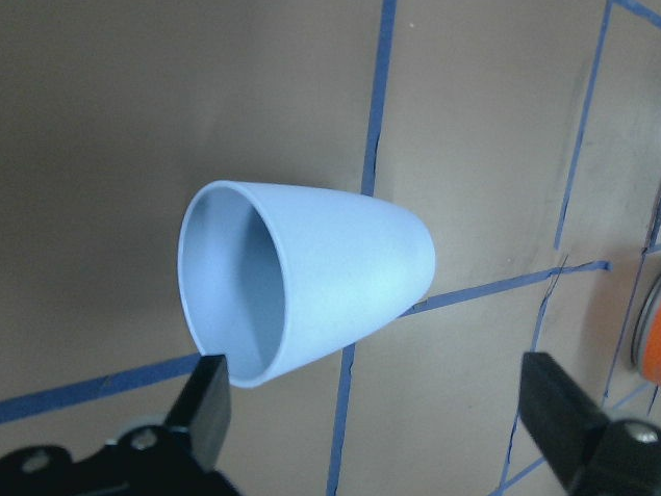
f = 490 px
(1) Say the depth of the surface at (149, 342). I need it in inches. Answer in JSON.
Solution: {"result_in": 8.8}
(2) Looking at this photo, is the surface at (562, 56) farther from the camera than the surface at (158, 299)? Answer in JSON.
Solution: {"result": true}
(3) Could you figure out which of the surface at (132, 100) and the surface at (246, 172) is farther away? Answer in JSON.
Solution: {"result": "surface at (246, 172)"}
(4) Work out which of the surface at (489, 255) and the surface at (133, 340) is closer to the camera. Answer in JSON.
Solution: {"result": "surface at (133, 340)"}
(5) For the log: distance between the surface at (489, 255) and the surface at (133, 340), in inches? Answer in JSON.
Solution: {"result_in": 10.5}
